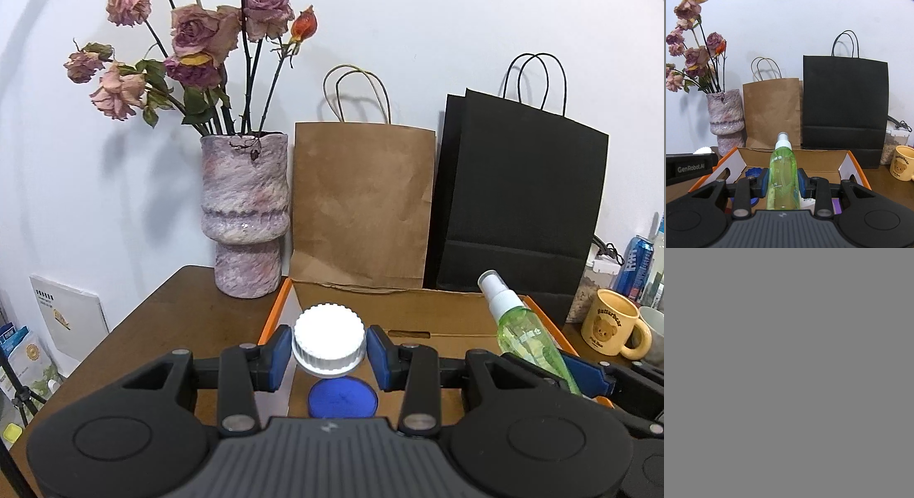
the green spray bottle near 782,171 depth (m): 0.125
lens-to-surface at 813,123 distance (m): 0.398
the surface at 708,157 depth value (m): 0.114
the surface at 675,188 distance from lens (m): 0.282
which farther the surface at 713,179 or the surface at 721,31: surface at 721,31
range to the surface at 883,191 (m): 0.277
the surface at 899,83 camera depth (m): 0.412
